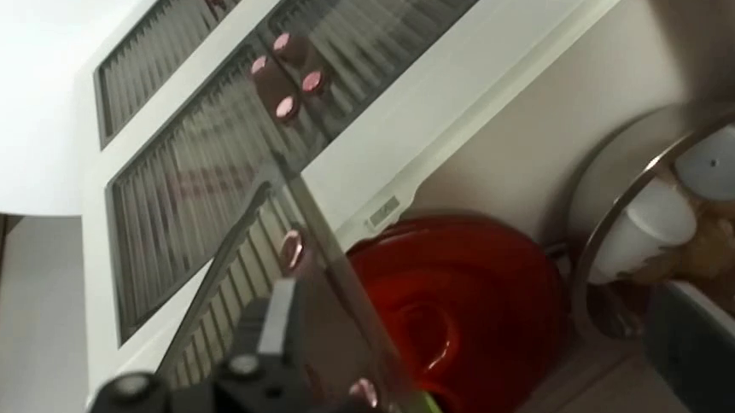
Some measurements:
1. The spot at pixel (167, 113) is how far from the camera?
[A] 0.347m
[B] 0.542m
B
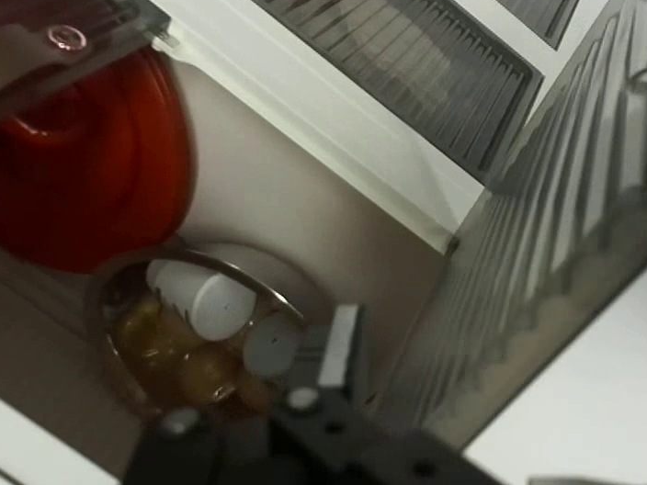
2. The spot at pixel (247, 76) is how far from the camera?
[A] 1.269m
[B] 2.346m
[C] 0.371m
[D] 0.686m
C
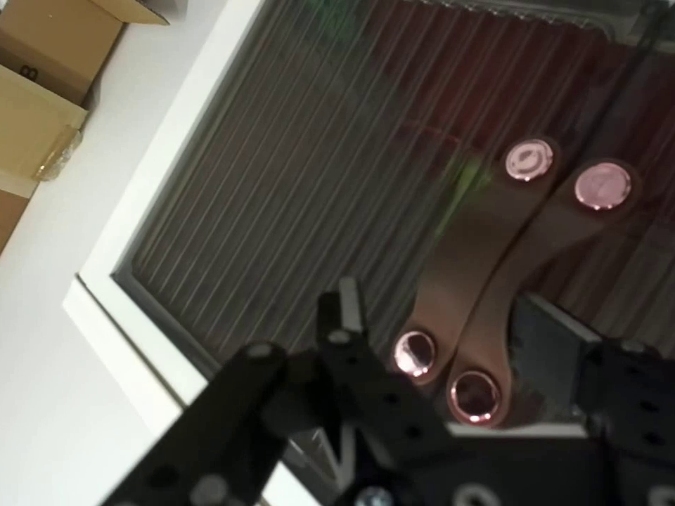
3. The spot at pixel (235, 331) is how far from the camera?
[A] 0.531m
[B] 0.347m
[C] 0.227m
C
